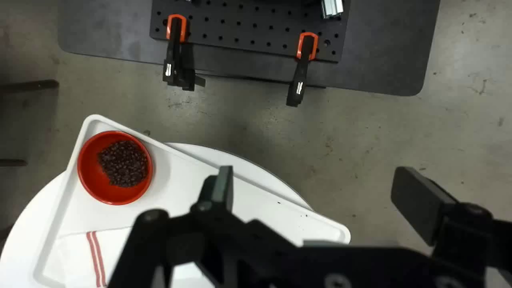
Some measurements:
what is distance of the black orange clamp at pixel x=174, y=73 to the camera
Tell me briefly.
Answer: 46.2 centimetres or so.
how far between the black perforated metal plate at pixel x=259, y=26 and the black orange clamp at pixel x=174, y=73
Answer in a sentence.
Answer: They're about 15.9 centimetres apart.
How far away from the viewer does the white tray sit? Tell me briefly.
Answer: Depth: 68.2 centimetres.
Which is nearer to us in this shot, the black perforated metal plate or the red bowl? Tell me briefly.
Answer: Going with the black perforated metal plate.
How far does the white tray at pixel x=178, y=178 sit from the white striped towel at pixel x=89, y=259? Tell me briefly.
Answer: ~30.5 centimetres
